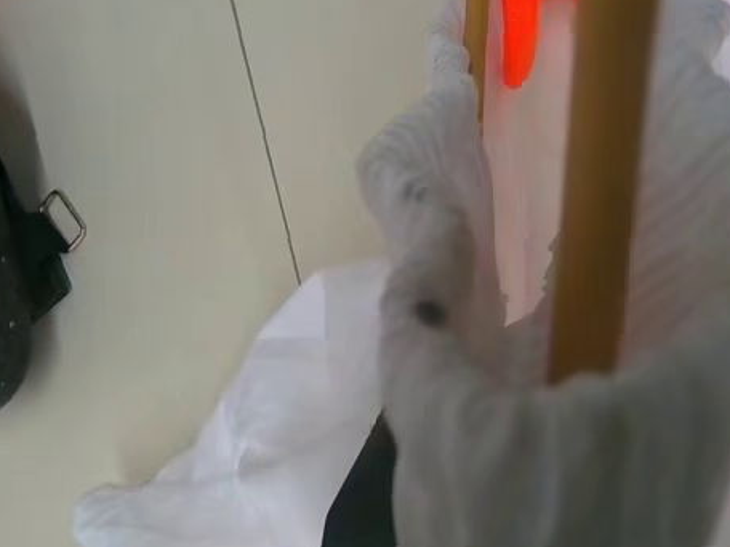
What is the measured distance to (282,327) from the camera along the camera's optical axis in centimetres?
25.7

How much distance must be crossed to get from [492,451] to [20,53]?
41.6cm

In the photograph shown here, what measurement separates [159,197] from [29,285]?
95 millimetres

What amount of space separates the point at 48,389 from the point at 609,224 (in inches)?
15.11

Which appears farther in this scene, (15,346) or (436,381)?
(15,346)

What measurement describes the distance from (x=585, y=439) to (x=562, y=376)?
0.015 metres

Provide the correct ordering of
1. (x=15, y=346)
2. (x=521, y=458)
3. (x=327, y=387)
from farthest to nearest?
1. (x=15, y=346)
2. (x=327, y=387)
3. (x=521, y=458)

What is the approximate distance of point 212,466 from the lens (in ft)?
0.870

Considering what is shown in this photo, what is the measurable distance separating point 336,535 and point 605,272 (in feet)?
0.143

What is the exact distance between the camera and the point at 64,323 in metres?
0.373

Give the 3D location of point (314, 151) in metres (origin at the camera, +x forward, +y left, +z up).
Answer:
(0.282, 0.021, 0.053)

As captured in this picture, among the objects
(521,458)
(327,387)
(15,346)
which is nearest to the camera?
(521,458)

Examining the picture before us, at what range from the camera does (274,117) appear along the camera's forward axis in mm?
294

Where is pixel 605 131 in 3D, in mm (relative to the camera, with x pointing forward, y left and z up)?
(69, -27, 16)

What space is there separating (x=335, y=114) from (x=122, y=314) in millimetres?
164

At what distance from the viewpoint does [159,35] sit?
13.05 inches

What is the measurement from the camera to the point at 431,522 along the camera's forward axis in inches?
2.60

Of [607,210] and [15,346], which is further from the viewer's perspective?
[15,346]

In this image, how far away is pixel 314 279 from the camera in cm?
25.5

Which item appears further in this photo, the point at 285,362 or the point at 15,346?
the point at 15,346

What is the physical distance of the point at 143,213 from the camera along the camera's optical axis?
1.114ft

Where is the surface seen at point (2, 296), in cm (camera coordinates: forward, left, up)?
(33.8, 18.5, -1.2)

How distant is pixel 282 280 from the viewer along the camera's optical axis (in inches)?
11.52
